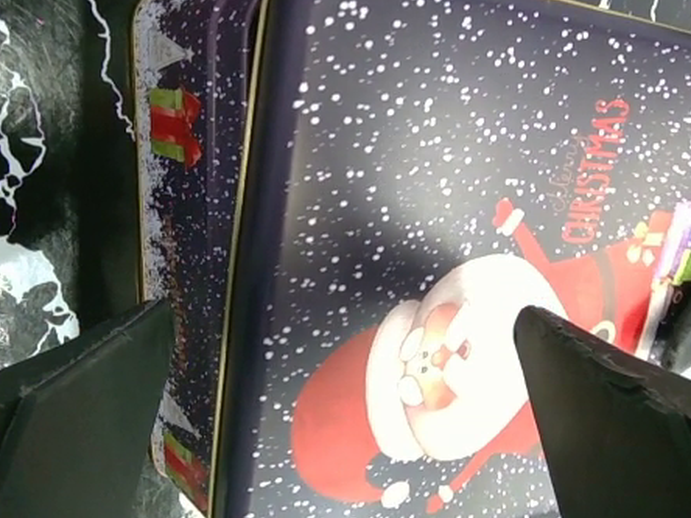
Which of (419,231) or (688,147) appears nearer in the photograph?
(419,231)

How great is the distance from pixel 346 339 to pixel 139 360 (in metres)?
0.047

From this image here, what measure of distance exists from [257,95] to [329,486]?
0.100 m

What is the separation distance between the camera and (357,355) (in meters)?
0.149

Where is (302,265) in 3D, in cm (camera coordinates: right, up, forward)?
(-0.9, -0.1, 13.2)

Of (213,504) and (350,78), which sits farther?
(213,504)

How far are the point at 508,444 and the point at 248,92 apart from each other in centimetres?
13.6

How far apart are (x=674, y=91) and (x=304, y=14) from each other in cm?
11.3

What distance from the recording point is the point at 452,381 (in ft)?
0.565

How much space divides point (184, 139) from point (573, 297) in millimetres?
119

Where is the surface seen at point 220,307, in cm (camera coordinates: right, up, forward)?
(-2.9, -1.1, 14.2)

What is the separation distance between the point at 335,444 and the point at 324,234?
0.186ft

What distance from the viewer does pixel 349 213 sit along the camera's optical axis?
13.3cm

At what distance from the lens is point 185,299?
156 mm

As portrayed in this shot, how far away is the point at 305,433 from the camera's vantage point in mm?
149

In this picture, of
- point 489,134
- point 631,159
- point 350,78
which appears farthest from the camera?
point 631,159

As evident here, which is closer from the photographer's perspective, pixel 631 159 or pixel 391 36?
pixel 391 36

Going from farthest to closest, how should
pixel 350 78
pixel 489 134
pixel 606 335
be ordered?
pixel 606 335, pixel 489 134, pixel 350 78

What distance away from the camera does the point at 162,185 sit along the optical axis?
15.7 cm

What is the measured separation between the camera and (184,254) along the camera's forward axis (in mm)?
153

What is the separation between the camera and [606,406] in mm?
99

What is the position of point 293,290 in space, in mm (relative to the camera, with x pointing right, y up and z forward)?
(-11, -7, 133)

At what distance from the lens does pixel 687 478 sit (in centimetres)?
7.6
